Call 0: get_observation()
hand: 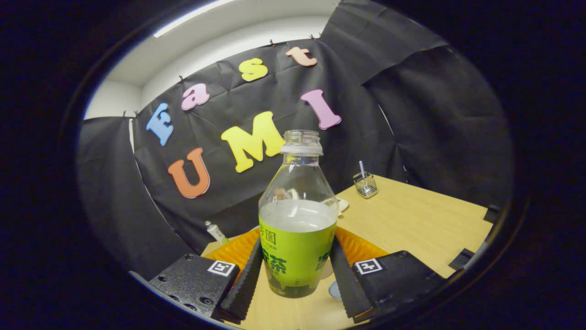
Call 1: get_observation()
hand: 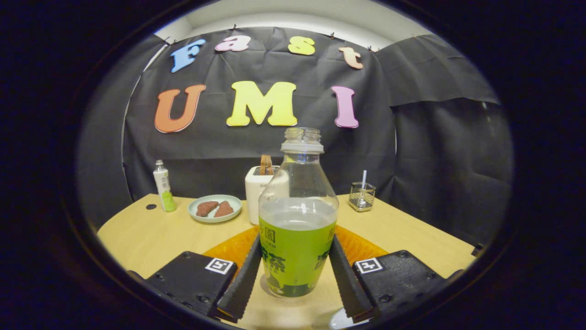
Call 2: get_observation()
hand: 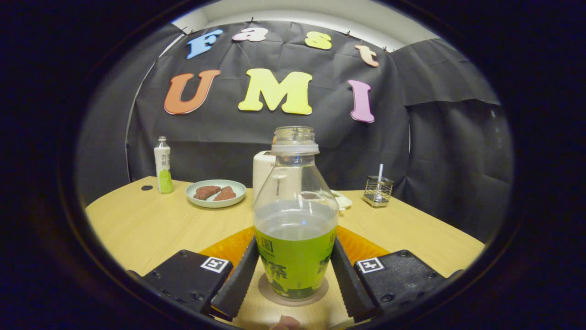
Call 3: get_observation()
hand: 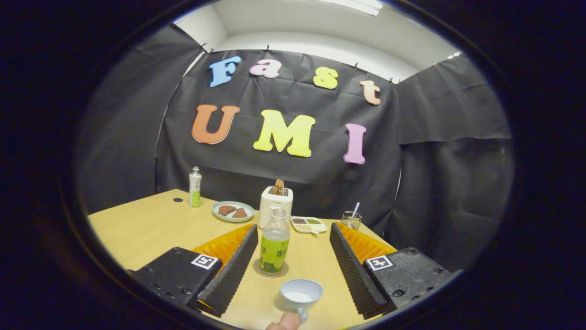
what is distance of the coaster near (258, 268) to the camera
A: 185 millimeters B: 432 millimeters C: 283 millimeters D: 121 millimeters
C
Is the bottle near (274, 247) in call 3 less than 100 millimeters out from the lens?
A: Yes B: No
B
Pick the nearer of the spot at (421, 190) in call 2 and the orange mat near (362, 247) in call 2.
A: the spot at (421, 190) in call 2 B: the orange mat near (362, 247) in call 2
B
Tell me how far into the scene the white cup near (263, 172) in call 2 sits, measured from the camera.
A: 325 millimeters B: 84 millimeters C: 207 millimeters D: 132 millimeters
A
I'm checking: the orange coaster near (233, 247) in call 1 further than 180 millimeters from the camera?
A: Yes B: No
B
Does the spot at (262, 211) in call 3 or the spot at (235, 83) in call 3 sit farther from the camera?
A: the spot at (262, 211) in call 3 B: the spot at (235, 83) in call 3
B
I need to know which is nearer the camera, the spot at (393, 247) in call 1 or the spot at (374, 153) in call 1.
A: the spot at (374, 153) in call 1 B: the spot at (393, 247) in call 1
B
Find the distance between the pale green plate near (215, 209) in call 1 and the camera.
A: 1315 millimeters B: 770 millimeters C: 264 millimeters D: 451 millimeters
D
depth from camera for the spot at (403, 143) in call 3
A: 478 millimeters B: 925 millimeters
B
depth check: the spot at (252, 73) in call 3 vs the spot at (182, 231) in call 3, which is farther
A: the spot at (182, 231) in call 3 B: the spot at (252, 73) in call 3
B
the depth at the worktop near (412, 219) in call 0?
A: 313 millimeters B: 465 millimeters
A
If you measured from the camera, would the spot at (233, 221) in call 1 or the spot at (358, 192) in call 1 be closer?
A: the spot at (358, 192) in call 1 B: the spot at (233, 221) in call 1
B
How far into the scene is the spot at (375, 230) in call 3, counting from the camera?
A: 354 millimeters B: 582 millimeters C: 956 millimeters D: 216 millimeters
C
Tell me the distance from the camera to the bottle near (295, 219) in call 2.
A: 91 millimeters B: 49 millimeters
A
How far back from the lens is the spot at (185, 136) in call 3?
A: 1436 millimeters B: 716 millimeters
B
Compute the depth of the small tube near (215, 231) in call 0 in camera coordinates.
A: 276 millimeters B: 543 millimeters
B
